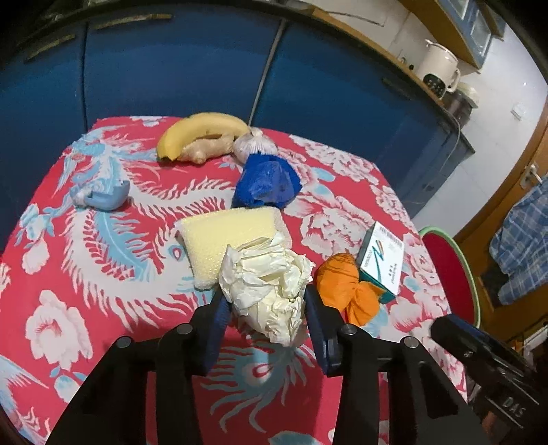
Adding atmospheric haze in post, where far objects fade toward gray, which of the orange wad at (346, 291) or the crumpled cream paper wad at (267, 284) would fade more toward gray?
the orange wad
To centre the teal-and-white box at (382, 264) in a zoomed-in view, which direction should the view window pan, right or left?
right
